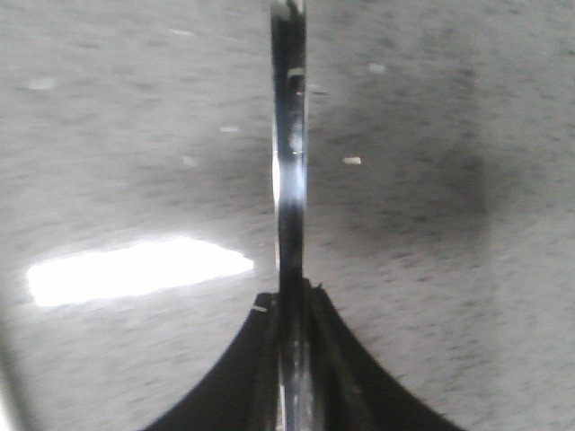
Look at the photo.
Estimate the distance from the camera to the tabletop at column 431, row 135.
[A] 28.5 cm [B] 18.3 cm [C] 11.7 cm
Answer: [B]
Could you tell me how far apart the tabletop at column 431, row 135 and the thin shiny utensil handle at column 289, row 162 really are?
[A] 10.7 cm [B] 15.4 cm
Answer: [A]
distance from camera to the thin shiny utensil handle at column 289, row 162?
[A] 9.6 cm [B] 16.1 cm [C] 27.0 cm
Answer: [A]
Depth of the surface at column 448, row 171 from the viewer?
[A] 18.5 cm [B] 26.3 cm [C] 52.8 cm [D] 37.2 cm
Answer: [A]
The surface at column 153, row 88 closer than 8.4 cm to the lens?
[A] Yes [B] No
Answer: [B]
